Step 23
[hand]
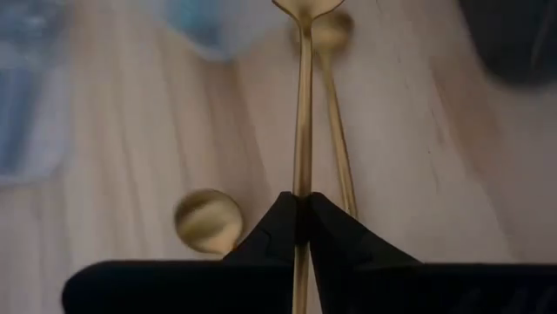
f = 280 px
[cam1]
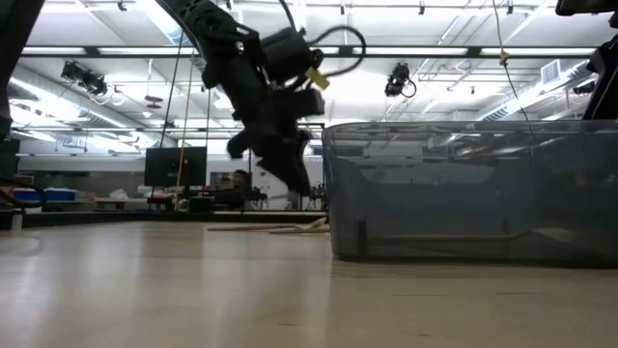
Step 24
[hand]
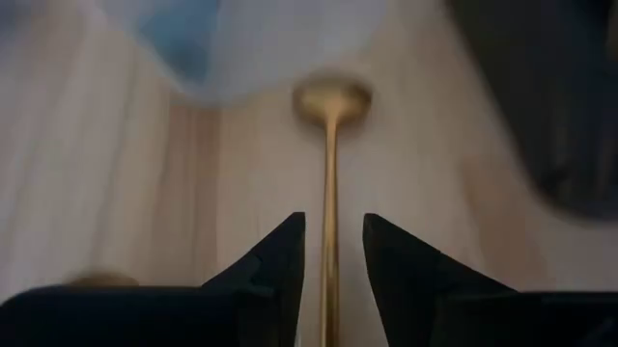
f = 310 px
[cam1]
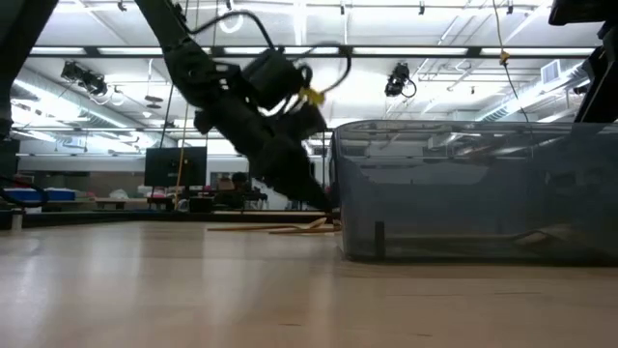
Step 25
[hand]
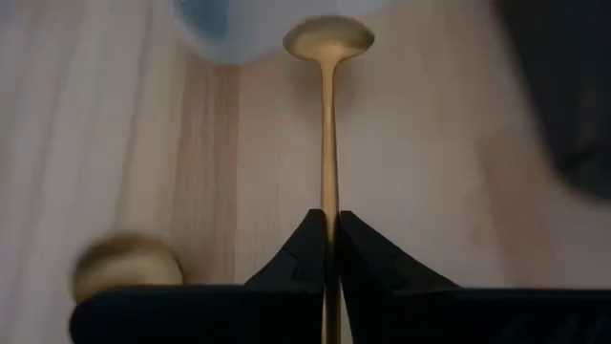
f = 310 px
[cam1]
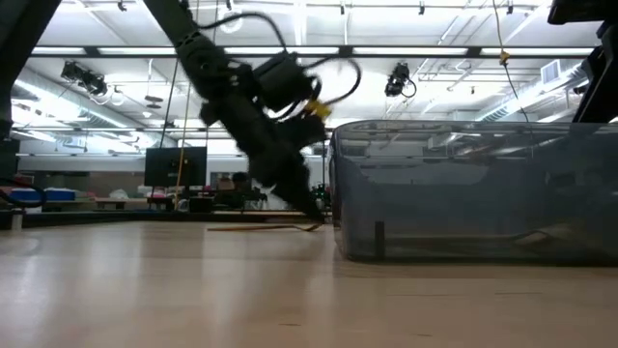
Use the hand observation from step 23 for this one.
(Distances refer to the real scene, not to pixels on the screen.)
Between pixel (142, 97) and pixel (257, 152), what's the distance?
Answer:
Roughly 92 mm.
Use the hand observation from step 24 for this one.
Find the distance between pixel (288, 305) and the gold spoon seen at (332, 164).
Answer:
Approximately 88 mm.
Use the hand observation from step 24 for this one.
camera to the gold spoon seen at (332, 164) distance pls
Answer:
That's 149 mm.
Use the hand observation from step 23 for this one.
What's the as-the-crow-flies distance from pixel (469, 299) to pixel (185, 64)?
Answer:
About 195 mm apart.
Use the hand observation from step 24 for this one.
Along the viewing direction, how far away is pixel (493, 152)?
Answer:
Pixel (493, 152) sits about 153 mm away.
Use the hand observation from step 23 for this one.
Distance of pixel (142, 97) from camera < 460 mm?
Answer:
Yes
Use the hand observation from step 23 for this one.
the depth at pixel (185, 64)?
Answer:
That's 190 mm.
